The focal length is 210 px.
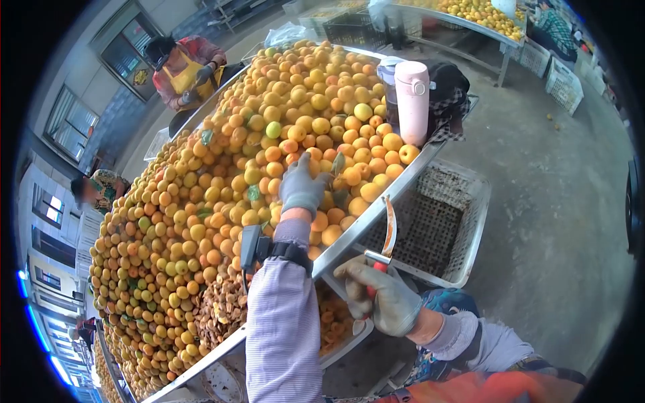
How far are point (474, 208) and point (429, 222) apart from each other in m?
0.22

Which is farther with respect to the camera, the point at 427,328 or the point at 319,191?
the point at 319,191

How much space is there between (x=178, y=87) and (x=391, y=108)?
1210 mm

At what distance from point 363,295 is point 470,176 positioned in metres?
0.53

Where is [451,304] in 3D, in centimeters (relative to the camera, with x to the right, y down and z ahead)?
(21.9, 17.2, 29.1)

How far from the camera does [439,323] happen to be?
0.21 meters

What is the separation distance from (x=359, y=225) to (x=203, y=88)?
124.7cm

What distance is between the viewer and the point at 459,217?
29.00 inches

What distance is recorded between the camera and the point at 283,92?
55.7 centimetres

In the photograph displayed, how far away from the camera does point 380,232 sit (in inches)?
31.96

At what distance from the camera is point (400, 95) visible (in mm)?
330

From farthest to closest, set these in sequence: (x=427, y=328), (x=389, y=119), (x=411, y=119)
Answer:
(x=389, y=119), (x=411, y=119), (x=427, y=328)

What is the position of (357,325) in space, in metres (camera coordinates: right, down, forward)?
(0.043, 0.173, 0.269)

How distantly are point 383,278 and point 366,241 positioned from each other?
0.60 metres

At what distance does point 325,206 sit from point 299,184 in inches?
3.85

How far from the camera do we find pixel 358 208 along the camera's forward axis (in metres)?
0.41

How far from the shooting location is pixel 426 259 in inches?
28.29

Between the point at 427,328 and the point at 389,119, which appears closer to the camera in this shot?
the point at 427,328

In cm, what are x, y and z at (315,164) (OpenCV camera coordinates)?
(-2.8, -9.9, 45.6)

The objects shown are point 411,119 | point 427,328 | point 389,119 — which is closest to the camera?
point 427,328

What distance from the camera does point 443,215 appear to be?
755mm

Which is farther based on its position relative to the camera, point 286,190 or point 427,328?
point 286,190

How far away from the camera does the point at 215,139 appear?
0.53 m
